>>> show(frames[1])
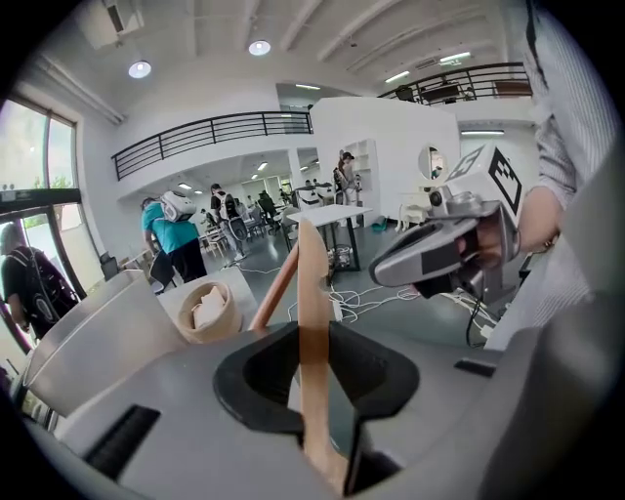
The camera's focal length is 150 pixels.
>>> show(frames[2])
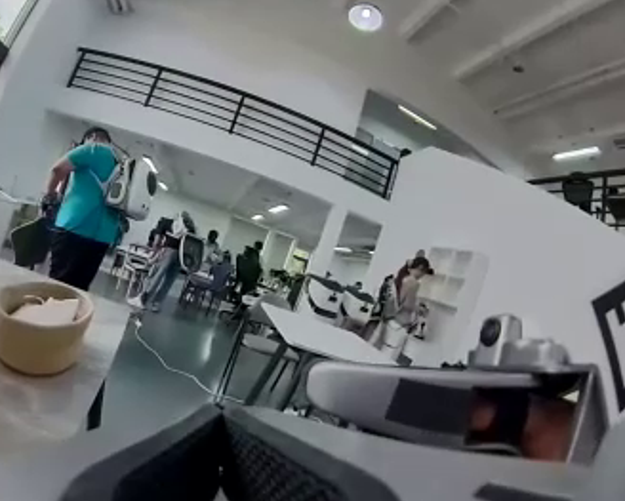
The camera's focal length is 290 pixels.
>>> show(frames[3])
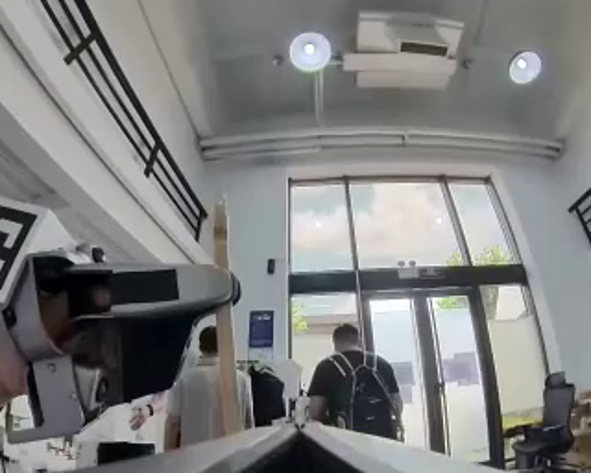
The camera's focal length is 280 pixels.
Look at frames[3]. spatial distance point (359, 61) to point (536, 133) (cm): 378
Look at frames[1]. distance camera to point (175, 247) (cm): 130
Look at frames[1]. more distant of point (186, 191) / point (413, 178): point (186, 191)
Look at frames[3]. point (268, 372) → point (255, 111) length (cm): 445
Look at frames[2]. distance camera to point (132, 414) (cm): 120
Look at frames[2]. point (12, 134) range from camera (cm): 253
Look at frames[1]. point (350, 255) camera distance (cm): 215
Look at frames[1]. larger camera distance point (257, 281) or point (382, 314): point (257, 281)
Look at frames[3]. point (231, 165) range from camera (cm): 475
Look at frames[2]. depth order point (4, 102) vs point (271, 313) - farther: point (4, 102)
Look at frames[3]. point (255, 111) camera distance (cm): 507
